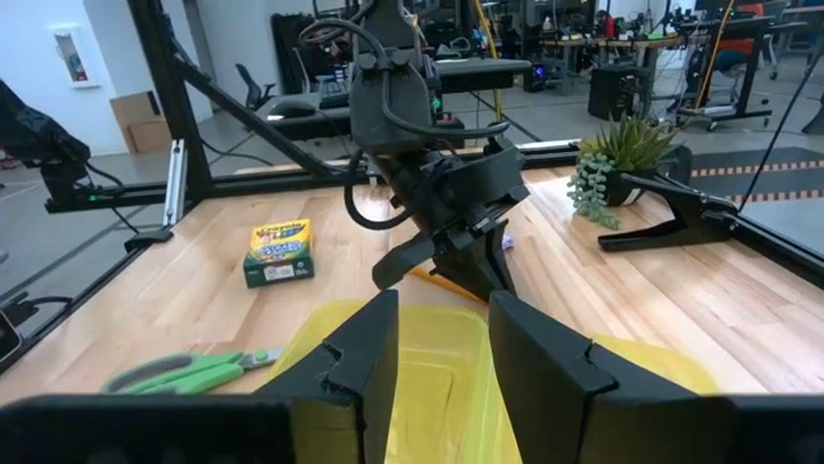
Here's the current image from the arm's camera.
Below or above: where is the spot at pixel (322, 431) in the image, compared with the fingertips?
below

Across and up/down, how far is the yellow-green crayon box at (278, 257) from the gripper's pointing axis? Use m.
left: 0.152, down: 0.124

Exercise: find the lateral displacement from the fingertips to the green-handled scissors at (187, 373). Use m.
left: 0.187

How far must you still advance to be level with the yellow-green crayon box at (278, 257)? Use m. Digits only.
0.312

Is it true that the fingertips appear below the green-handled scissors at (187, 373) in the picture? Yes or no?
no

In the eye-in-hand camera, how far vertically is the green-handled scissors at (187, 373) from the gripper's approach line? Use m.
down: 0.161

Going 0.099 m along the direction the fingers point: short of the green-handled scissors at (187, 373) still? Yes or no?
yes

